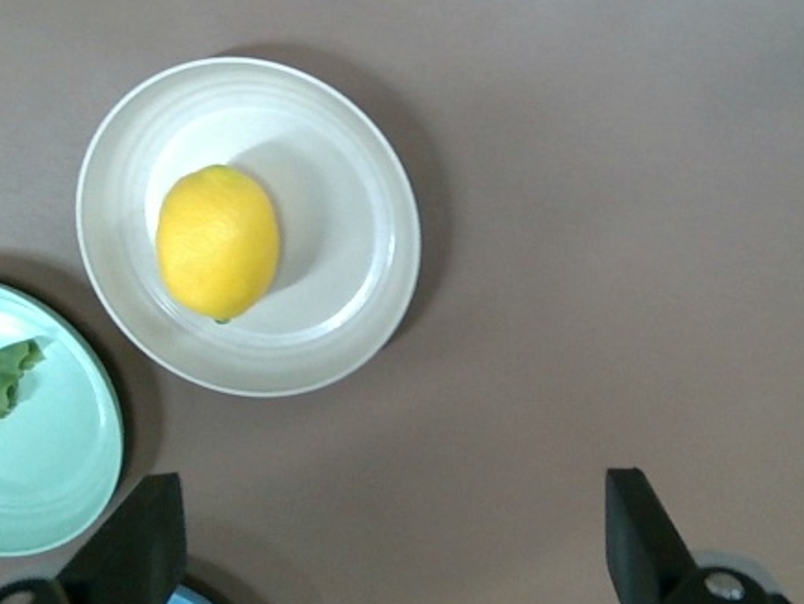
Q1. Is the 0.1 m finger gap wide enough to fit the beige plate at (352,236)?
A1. No.

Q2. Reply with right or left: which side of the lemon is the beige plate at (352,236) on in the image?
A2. right

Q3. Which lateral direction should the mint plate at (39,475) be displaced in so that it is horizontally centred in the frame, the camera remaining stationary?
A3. right

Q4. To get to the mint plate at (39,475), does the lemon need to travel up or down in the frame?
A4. down

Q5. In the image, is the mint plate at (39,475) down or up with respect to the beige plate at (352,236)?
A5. down

